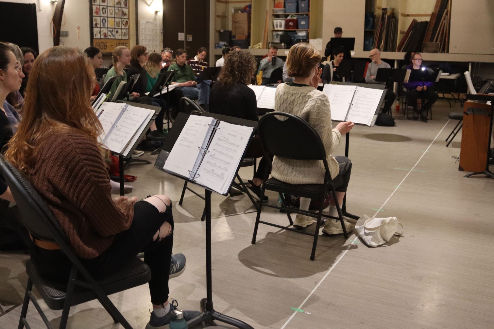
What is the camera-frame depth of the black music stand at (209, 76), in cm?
733.6
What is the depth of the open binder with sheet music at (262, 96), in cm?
498.4
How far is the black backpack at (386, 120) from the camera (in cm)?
802.3
